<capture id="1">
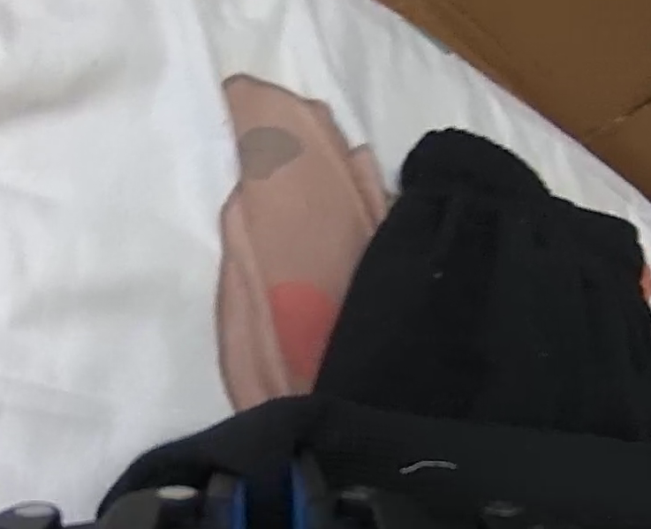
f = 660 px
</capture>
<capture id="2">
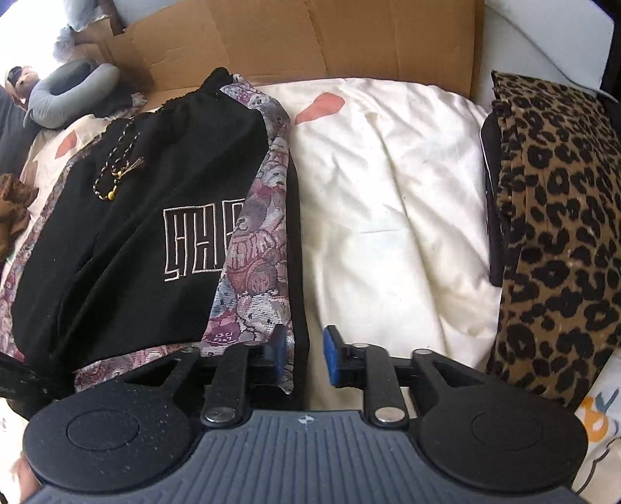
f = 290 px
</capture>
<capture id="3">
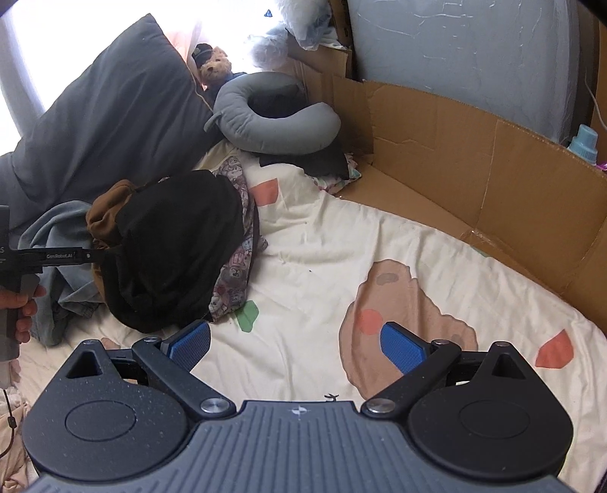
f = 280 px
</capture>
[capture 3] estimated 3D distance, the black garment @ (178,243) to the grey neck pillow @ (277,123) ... 31.5 centimetres
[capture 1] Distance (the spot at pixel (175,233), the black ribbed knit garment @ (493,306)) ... 12.3 centimetres
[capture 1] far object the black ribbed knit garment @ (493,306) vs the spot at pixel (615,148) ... the spot at pixel (615,148)
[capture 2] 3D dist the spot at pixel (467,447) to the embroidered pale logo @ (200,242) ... 24.5 centimetres
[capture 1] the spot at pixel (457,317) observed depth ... 24.1 centimetres
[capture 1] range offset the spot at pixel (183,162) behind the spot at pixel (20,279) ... 4.8 centimetres
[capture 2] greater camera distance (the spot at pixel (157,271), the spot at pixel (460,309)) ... the spot at pixel (157,271)
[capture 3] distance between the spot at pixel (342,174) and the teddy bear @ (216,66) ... 42.2 centimetres
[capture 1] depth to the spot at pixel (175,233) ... 21.9 centimetres
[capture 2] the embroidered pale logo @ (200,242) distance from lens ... 24.4 centimetres
